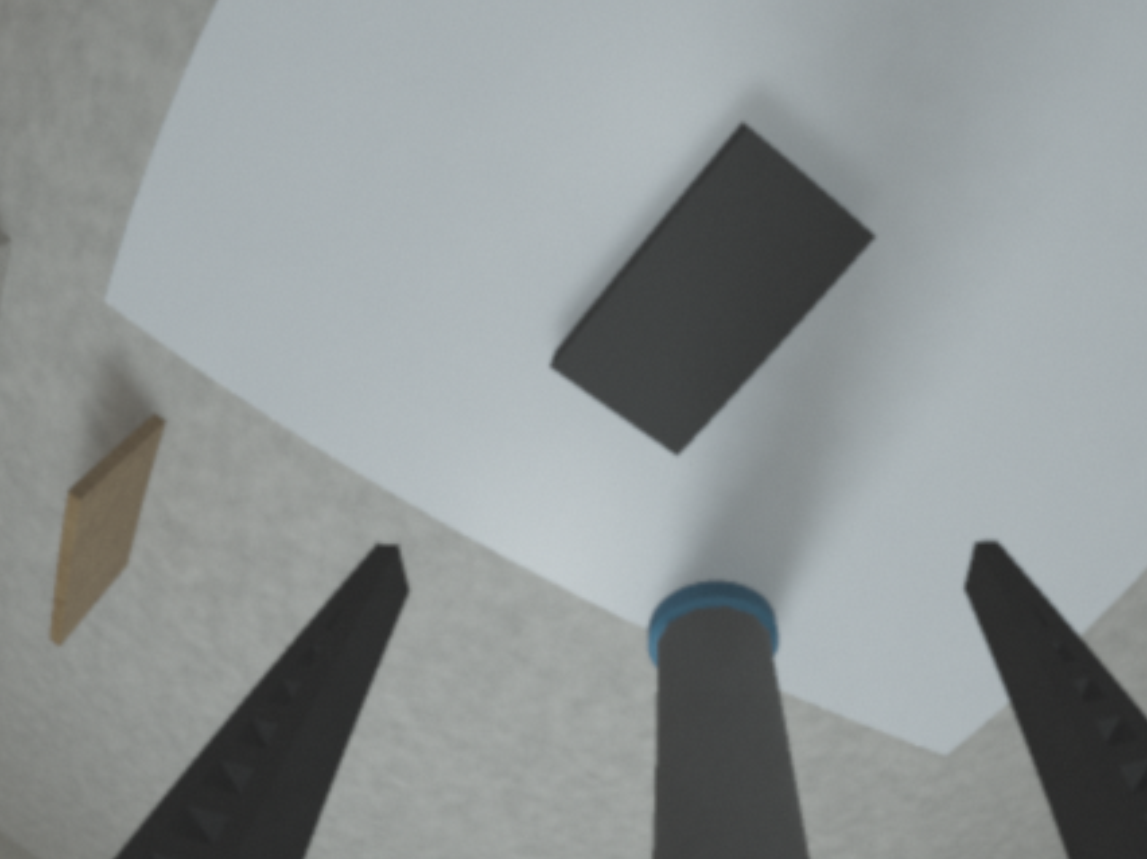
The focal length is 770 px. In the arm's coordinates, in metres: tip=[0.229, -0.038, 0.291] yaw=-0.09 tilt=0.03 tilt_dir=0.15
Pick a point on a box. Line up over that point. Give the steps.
Box: pixel (712, 292)
Spot straight below the gripper: (665, 208)
Gap right in the image ≈ 0.024 m
Gap up in the image ≈ -0.039 m
Image right, in the arm's axes = (cos(yaw), sin(yaw)) = (cos(-0.09), sin(-0.09)) = (0.996, -0.090)
Image up, in the arm's axes = (-sin(yaw), cos(yaw)) = (0.090, 0.996)
Move = gap right * image right + gap up * image up = 0.024 * (0.996, -0.090) + (-0.039) * (0.090, 0.996) = (0.020, -0.041) m
Target = tip + move = (0.229, -0.038) + (0.020, -0.041) = (0.249, -0.079) m
Distance to move = sqrt(0.020^2 + (-0.041)^2) = 0.046 m
Lined up already (within 0.02 m)? 0.046 >= 0.02, so no
